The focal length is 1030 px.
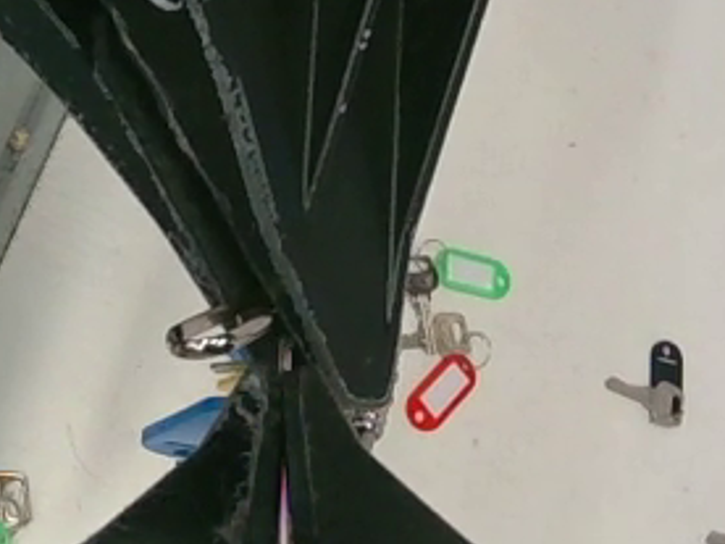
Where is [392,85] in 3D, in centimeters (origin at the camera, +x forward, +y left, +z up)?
(17.4, -0.5, 3.2)

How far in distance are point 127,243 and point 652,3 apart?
402 millimetres

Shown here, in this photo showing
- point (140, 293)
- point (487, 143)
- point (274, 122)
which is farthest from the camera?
point (487, 143)

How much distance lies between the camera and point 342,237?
0.16 m

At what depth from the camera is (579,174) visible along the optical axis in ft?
2.02

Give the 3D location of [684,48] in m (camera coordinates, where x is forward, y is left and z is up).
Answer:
(0.687, -0.211, 0.147)

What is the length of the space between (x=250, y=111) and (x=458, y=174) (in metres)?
0.43

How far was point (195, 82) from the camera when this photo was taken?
0.474 feet

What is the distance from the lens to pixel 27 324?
437 millimetres

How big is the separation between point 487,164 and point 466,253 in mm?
57

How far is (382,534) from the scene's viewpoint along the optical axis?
87mm

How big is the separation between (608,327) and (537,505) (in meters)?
0.12

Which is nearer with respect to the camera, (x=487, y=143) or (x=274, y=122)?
(x=274, y=122)

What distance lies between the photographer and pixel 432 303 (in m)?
0.54

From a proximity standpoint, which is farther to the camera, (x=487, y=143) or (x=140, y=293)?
(x=487, y=143)

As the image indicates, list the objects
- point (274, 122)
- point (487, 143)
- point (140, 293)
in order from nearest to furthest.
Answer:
point (274, 122) → point (140, 293) → point (487, 143)

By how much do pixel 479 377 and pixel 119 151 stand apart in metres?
0.41

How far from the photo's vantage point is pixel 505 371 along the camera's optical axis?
55.4 cm

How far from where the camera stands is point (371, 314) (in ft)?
0.55

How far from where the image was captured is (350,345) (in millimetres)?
165

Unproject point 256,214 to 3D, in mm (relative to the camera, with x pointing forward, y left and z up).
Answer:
(152, 16, 9)

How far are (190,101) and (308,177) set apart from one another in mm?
22
